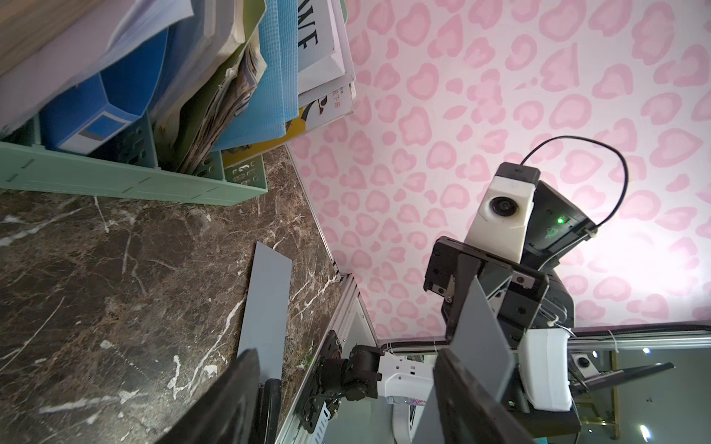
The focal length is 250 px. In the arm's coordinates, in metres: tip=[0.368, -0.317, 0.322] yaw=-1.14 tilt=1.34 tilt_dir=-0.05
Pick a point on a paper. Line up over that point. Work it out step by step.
Paper: at (122, 23)
Spot straight below the gripper: (29, 378)
Error right in the picture ≈ -0.099 m, after correcting for the viewing angle (in raw pixels, the point is right of the landing spot)
Error up in the picture ≈ 0.140 m
Picture right, in the arm's axes = (cos(yaw), sin(yaw)) = (cos(-1.14), sin(-1.14)) = (0.418, -0.909)
Picture up, in the arm's axes = (-sin(yaw), cos(yaw)) = (0.909, 0.418)
Move = error right × picture right + error up × picture up = -0.099 × (0.418, -0.909) + 0.140 × (0.909, 0.418) = (0.086, 0.149) m
Goal = tip + move = (0.368, -0.317) + (0.086, 0.149) = (0.454, -0.168) m
Length of the move = √(0.086² + 0.149²) = 0.172 m
Lined up before moving (within 0.02 m)? 0.172 ≥ 0.02, so no
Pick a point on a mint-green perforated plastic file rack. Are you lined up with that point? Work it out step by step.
Mint-green perforated plastic file rack: at (97, 173)
Spot straight below the gripper: (29, 378)
Error right in the picture ≈ -0.049 m, after correcting for the viewing angle (in raw pixels, the point is right of the landing spot)
Error up in the picture ≈ 0.150 m
Picture right, in the arm's axes = (cos(yaw), sin(yaw)) = (cos(-1.14), sin(-1.14)) = (0.418, -0.909)
Picture up, in the arm's axes = (-sin(yaw), cos(yaw)) = (0.909, 0.418)
Move = error right × picture right + error up × picture up = -0.049 × (0.418, -0.909) + 0.150 × (0.909, 0.418) = (0.116, 0.107) m
Goal = tip + move = (0.368, -0.317) + (0.116, 0.107) = (0.484, -0.210) m
Length of the move = √(0.116² + 0.107²) = 0.158 m
Lined up (within 0.02 m)? 0.158 ≥ 0.02, so no
